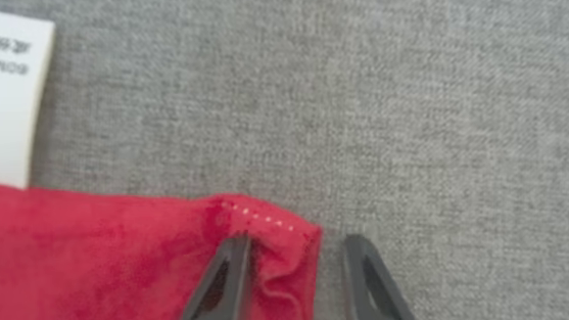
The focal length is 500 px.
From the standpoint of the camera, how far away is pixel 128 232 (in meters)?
0.103

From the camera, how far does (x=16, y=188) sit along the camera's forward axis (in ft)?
0.331

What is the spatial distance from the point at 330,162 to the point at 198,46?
0.034m

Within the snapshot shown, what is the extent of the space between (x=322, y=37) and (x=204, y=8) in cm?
2.3

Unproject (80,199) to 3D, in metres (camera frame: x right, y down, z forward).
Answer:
(-0.040, 0.008, 0.102)

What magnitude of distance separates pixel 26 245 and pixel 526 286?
102mm

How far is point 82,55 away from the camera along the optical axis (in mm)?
102

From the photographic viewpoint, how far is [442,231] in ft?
0.327

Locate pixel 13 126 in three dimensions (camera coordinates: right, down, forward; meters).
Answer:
(-0.048, -0.006, 0.095)

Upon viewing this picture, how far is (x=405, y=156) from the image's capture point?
0.332 ft

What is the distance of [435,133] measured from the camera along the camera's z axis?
10.2cm

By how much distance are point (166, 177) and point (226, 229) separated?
0.051 ft

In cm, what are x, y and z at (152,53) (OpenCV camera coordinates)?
(-2.5, -2.0, 10.2)

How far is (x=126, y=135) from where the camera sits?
0.329ft

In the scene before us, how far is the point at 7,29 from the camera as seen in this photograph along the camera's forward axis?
9.9 cm

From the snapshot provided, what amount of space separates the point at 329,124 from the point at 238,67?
21mm

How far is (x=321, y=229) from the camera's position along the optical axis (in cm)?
9.8

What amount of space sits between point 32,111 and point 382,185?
0.066m
